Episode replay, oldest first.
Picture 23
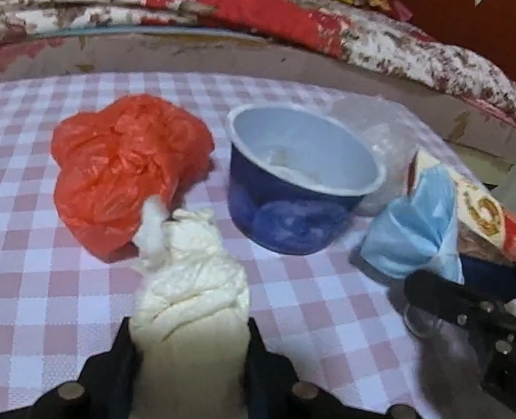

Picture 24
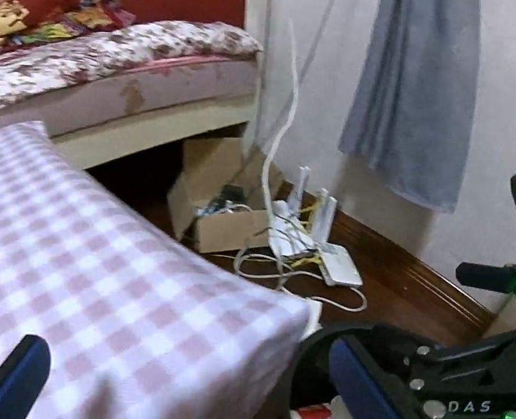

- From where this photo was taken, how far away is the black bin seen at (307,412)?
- around 0.450 m
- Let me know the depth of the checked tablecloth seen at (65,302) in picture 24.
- around 0.177 m
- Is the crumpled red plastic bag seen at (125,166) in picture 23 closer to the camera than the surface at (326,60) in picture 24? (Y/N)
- Y
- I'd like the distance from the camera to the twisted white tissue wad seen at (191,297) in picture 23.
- around 0.101 m
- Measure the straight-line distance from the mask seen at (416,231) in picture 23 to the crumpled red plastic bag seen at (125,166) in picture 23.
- around 0.140 m
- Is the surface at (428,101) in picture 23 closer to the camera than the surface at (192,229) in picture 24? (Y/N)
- Y
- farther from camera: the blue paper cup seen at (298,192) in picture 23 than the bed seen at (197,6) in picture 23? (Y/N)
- N
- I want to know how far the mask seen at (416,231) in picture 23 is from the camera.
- around 0.152 m
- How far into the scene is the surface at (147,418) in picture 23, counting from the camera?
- around 0.087 m
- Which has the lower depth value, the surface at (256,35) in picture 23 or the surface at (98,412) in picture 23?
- the surface at (98,412) in picture 23
